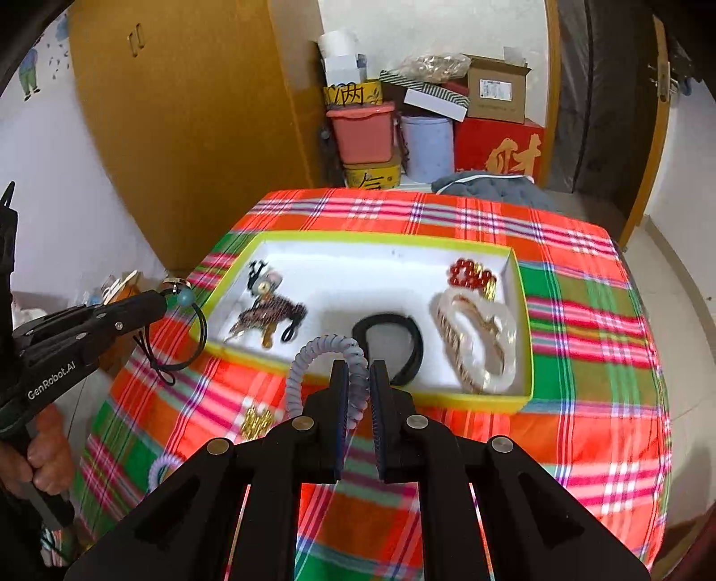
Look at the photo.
The photo places the spot at pixel (139, 427) at a depth of 18.6cm.
The photo places the spot at pixel (157, 210) at a depth of 78.9cm.
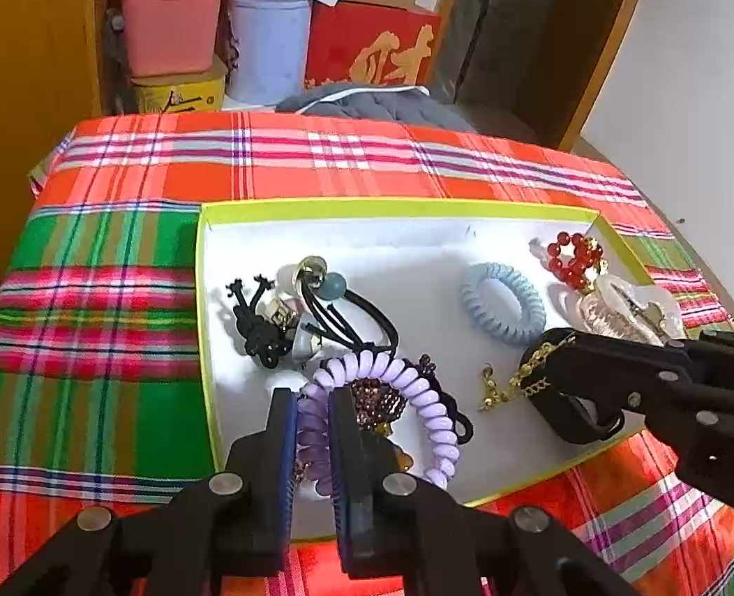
The photo places the spot at pixel (121, 324) at a depth of 17.0cm.
The photo places the spot at pixel (542, 230) at a depth of 27.7cm.
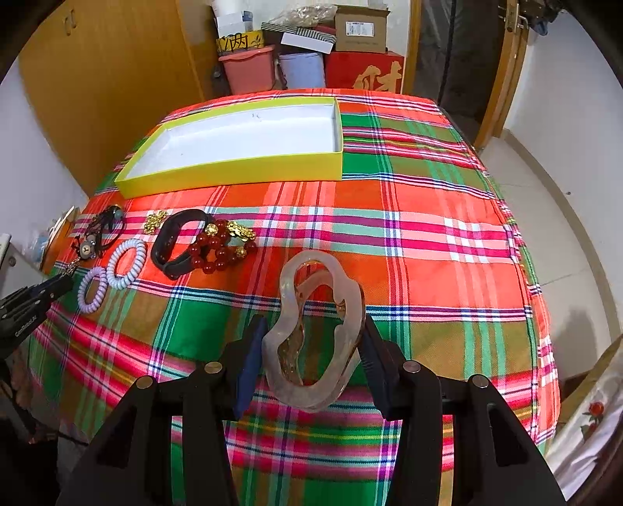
The photo places the spot at pixel (176, 171) at a depth of 20.7cm.
The photo places the spot at pixel (339, 204) at a depth of 20.3cm.
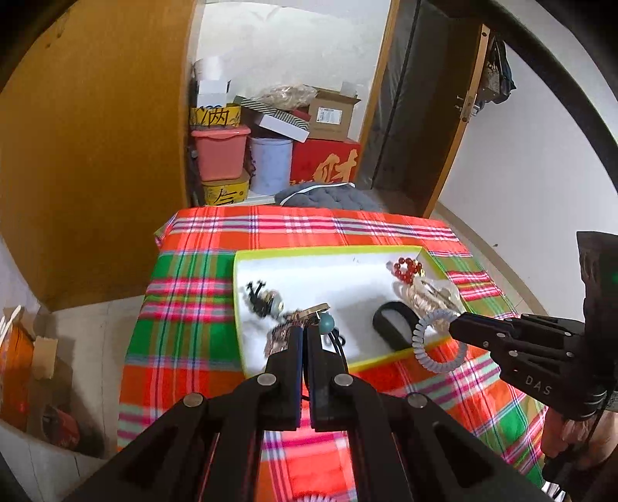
The photo places the spot at pixel (419, 256) at a depth of 34.6cm.
The photo places the spot at pixel (431, 86) at a depth of 129.0cm.
